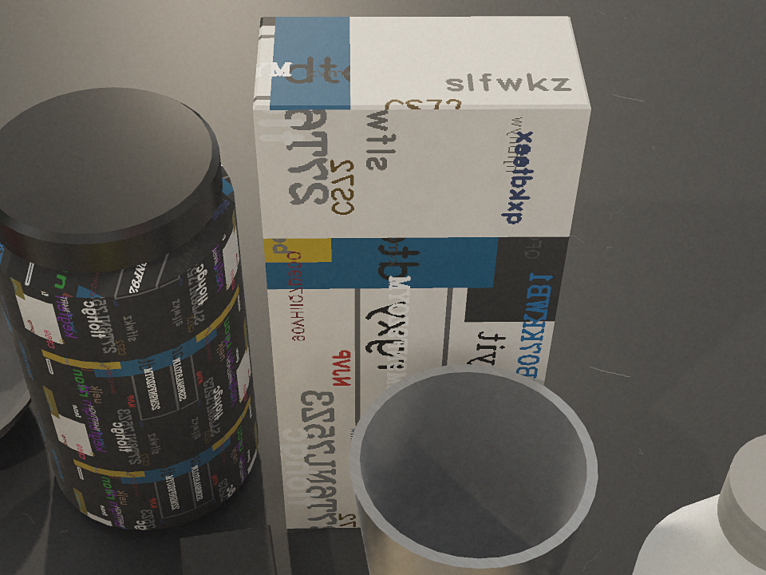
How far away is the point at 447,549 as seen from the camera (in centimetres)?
40.9

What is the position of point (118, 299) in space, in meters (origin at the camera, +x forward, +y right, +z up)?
(0.341, -0.075, -0.003)

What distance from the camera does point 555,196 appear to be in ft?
1.05

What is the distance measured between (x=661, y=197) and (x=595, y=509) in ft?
0.59

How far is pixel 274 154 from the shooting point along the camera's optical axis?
1.009ft

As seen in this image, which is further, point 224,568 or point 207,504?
point 207,504

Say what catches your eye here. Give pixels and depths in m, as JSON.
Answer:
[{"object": "box", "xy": [407, 215], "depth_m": 0.324}]

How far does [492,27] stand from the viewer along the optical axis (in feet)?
1.06

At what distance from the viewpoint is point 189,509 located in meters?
0.42

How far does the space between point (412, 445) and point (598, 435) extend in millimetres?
120

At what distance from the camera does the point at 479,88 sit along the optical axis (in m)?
0.30

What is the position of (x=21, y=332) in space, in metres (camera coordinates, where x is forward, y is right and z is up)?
(0.365, -0.109, -0.014)

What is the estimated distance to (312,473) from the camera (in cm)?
40.8

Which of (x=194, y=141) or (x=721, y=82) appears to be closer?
(x=194, y=141)

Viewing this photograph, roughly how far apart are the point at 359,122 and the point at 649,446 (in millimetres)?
218

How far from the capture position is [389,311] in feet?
1.15

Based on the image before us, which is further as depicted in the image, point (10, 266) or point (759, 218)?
point (759, 218)
